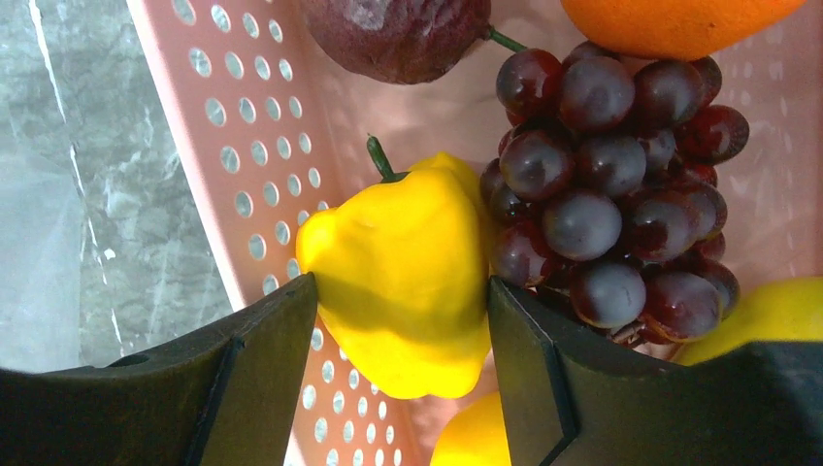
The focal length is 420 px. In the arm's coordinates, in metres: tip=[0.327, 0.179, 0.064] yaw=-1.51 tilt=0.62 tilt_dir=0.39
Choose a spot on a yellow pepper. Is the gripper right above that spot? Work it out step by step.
Yellow pepper: pixel (389, 248)
Going straight down, the gripper lands at: (402, 283)
Gap right in the image: about -0.001 m
Gap up in the image: about 0.016 m
Image right, in the arm's axes = (cos(yaw), sin(yaw)) = (cos(-1.51), sin(-1.51)) = (0.061, -0.998)
Image up, in the arm's axes = (-sin(yaw), cos(yaw)) = (0.998, 0.061)
Move = gap right * image right + gap up * image up = -0.001 * (0.061, -0.998) + 0.016 * (0.998, 0.061) = (0.016, 0.002) m
New position = tip + move = (0.327, 0.179) + (0.016, 0.002) = (0.343, 0.181) m
Length of the move = sqrt(0.016^2 + 0.002^2) = 0.016 m
Lined up (within 0.02 m)? 0.016 < 0.02, so yes
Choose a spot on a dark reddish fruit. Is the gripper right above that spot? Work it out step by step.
Dark reddish fruit: pixel (712, 138)
Going straight down, the gripper lands at: (402, 283)
Gap right in the image: about 0.099 m
Gap up in the image: about 0.050 m
Image right, in the arm's axes = (cos(yaw), sin(yaw)) = (cos(-1.51), sin(-1.51)) = (0.061, -0.998)
Image up, in the arm's axes = (-sin(yaw), cos(yaw)) = (0.998, 0.061)
Move = gap right * image right + gap up * image up = 0.099 * (0.061, -0.998) + 0.050 * (0.998, 0.061) = (0.056, -0.096) m
New position = tip + move = (0.327, 0.179) + (0.056, -0.096) = (0.383, 0.083) m
Length of the move = sqrt(0.056^2 + (-0.096)^2) = 0.111 m
Lined up (within 0.02 m)? 0.111 >= 0.02, so no
